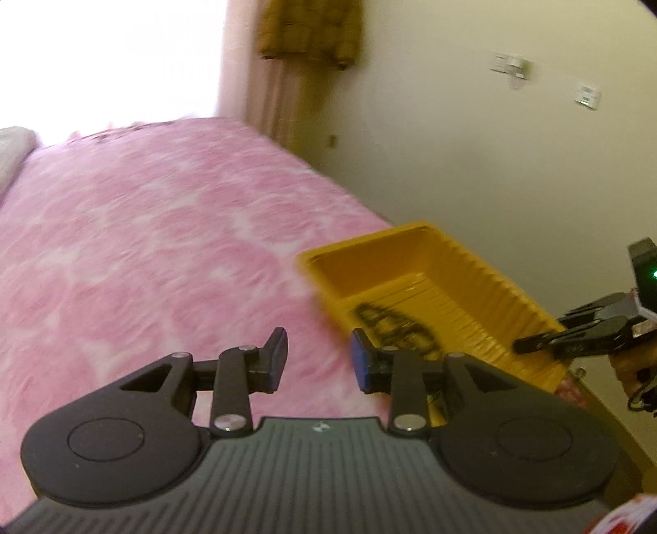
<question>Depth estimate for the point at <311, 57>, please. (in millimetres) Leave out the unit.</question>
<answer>1547</answer>
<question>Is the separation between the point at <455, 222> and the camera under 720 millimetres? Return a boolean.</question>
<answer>false</answer>
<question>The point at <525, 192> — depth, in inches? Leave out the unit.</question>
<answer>40.5</answer>
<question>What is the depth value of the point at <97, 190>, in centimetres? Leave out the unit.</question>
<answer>54.8</answer>
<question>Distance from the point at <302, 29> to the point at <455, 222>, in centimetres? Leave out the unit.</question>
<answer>139.3</answer>
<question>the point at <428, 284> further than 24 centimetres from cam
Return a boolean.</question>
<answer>true</answer>
